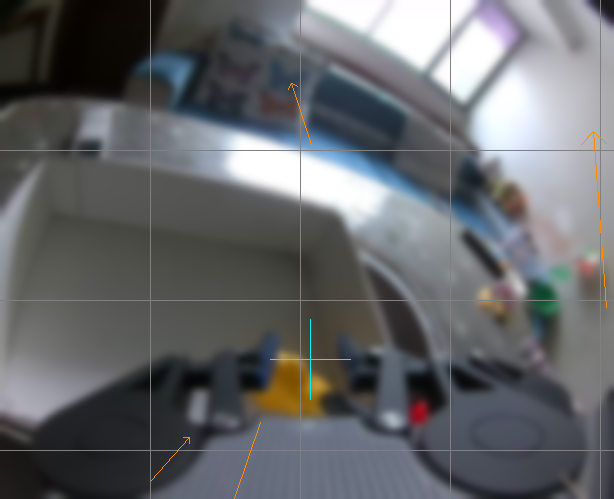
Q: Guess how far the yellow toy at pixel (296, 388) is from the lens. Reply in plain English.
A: The yellow toy at pixel (296, 388) appears at a camera distance of 17.0 centimetres.
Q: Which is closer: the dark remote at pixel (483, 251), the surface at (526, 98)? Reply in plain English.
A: Between the dark remote at pixel (483, 251) and the surface at (526, 98), the one more in the foreground is the dark remote at pixel (483, 251).
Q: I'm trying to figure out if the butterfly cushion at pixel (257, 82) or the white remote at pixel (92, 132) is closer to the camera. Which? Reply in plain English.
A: When the butterfly cushion at pixel (257, 82) and the white remote at pixel (92, 132) are compared by distance to the camera, the closer is the white remote.
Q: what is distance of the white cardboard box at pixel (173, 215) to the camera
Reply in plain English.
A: The picture puts the white cardboard box at pixel (173, 215) at a depth of 22.0 centimetres.
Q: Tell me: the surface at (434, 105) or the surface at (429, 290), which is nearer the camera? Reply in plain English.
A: From the camera's viewpoint, the closer of the surface at (434, 105) and the surface at (429, 290) is the surface at (429, 290).
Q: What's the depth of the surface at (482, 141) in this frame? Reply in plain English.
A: From the look of it, the surface at (482, 141) is 218.9 centimetres from the camera.
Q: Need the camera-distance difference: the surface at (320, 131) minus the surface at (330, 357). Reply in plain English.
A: Measured from the camera, the surface at (320, 131) sits behind the surface at (330, 357) by 126.8 centimetres.
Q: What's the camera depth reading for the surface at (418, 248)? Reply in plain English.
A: The surface at (418, 248) sits 45.9 centimetres from the camera.
